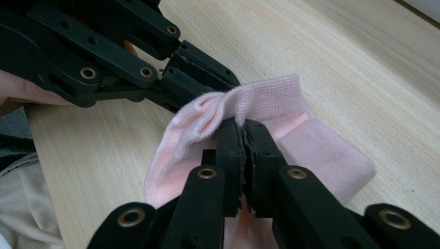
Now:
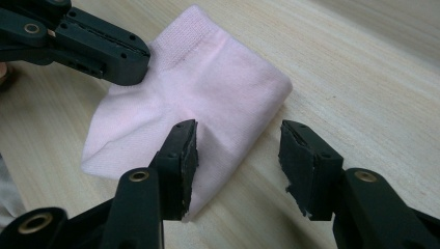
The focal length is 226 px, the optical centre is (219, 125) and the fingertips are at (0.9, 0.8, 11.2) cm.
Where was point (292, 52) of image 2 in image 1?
[367, 127]
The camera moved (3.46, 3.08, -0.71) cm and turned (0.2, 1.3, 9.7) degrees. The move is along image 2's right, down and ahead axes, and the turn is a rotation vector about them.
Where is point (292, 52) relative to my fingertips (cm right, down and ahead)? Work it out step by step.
Match in image 1: (367, 127)
Lens distortion: small
Without the rotation = (367, 127) rotated by (-0.2, -1.3, -9.7) degrees = (358, 104)
Parallax in x = 358 - 292 = 66 px
Pixels from centre = 358 - 219 = 139 px
Depth = (focal length * move right - pixels from centre * move ahead) / parallax = (226 * 3.46 - 139 * (-0.71)) / 66 = (781.96 - (-98.69)) / 66 = 880.65 / 66 = 13.3 cm
Right of the camera = (x - centre x) * depth / focal length = (292 - 219) * 13.3 / 226 = 4.3 cm
Down from the camera = (y - centre y) * depth / focal length = (52 - 125) * 13.3 / 226 = -4.3 cm
Offset = (right, down, depth) - fingertips = (4.3, -4.3, 13.3) - (0.9, 0.8, 11.2) = (3.4, -5.1, 2.1) cm
If I closed now, would that point be between the fingertips? no
